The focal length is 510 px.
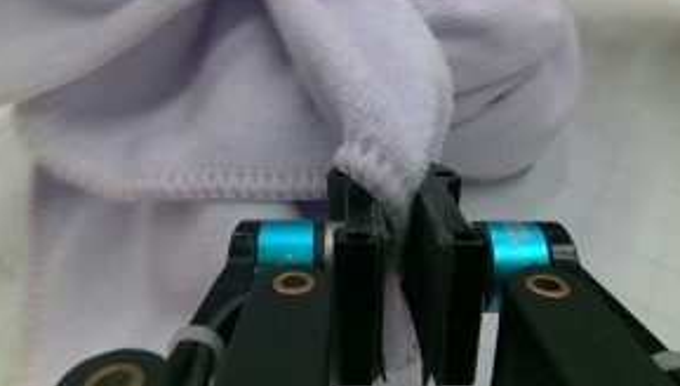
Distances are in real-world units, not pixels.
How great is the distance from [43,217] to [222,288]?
10.7cm

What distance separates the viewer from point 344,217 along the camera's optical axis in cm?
9.2

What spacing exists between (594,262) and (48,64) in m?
0.158

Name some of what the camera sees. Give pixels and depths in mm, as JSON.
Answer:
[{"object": "towel", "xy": [196, 74], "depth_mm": 136}]

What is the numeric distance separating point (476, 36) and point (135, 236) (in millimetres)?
114

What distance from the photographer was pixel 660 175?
0.628ft

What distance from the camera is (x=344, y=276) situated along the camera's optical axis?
0.078m

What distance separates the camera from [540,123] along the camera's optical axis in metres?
0.175

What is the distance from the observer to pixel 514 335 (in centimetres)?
7.0

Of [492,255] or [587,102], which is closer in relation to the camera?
[492,255]

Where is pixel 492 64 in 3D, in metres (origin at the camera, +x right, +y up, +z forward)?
(0.048, 0.040, 0.158)

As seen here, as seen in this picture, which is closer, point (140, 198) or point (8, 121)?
point (140, 198)

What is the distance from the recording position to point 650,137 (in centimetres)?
20.9

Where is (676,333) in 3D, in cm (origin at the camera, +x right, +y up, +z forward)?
(9.4, -3.9, 14.3)

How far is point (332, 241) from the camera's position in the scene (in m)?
0.082

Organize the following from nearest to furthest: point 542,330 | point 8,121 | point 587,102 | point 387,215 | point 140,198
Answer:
point 542,330
point 387,215
point 140,198
point 8,121
point 587,102

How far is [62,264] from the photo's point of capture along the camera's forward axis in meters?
0.134
